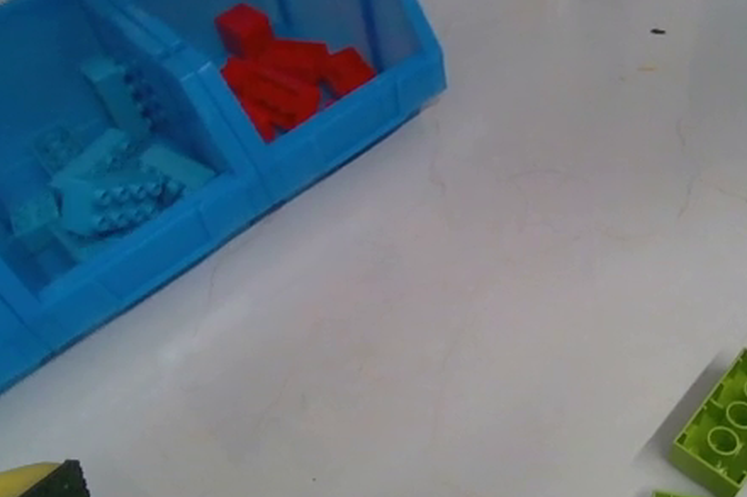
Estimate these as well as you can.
Suppose a hand presses on the camera-view left side of the loose green legos and shoves it sideways; will the loose green legos go toward the gripper or away from the gripper?
Away from the gripper.
If the loose green legos slid straight away from the gripper, which way would it move across this image, right or left?
Right.
